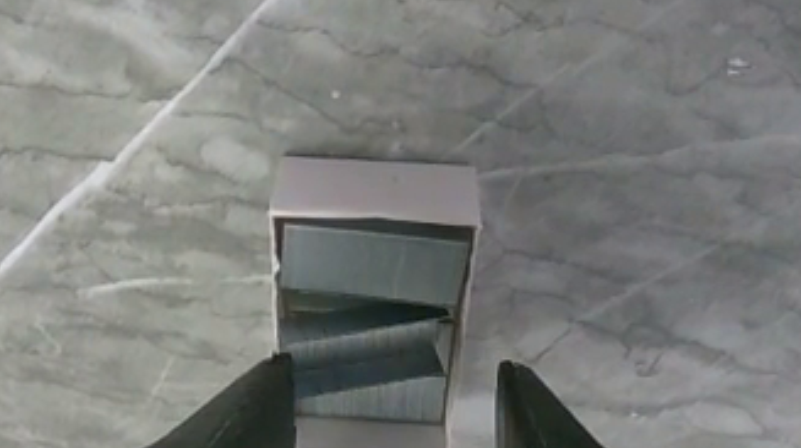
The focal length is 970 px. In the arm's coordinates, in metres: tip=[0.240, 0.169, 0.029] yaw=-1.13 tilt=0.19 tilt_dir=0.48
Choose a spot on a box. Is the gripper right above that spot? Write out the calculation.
Box: pixel (371, 238)
Going straight down, the gripper lands at: (391, 363)
Offset right in the picture ≈ -0.002 m
Offset up in the picture ≈ 0.025 m
Picture right, in the arm's axes = (cos(yaw), sin(yaw)) = (cos(-1.13), sin(-1.13)) = (0.427, -0.904)
Picture up, in the arm's axes = (-sin(yaw), cos(yaw)) = (0.904, 0.427)
Move = offset right * picture right + offset up * picture up = -0.002 * (0.427, -0.904) + 0.025 * (0.904, 0.427) = (0.022, 0.012) m
Target = tip + move = (0.240, 0.169) + (0.022, 0.012) = (0.262, 0.181) m
Length of the move = sqrt(0.022^2 + 0.012^2) = 0.025 m
Lined up (within 0.02 m)? 0.025 >= 0.02, so no
